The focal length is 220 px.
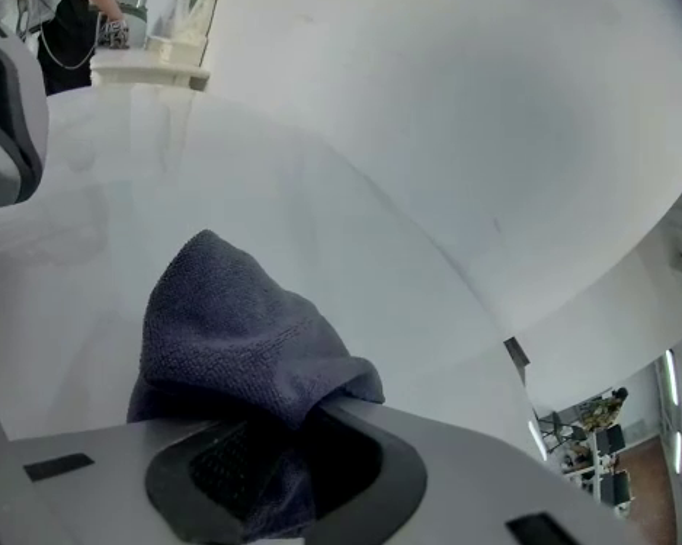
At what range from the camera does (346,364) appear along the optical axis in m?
0.109

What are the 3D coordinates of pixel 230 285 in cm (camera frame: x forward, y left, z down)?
(8.5, 4.7, 0.5)

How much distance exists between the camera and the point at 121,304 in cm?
8.8

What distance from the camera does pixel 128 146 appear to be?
16.6cm

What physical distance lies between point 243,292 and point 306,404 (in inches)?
2.14

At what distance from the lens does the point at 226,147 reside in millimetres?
257

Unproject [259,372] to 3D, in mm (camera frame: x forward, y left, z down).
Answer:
(73, 29, 38)

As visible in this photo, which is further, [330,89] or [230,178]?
[330,89]

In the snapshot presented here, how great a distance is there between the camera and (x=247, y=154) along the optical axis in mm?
269

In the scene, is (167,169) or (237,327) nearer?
(237,327)

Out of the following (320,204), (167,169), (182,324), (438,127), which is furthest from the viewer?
(438,127)

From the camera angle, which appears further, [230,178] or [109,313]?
[230,178]

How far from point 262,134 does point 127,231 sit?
1.052 feet

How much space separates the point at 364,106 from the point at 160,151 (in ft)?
1.247

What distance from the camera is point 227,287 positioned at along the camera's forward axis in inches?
3.29

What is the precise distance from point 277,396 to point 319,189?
0.276m

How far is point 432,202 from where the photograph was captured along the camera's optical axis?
383 mm

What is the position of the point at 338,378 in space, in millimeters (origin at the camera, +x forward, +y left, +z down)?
(100, 0, 51)

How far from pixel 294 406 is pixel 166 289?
0.232ft

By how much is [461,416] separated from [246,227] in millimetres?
267

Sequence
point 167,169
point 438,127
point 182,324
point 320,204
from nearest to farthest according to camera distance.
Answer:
point 182,324, point 167,169, point 320,204, point 438,127

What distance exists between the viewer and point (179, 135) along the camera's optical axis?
22.5 cm

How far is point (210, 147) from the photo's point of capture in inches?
9.37
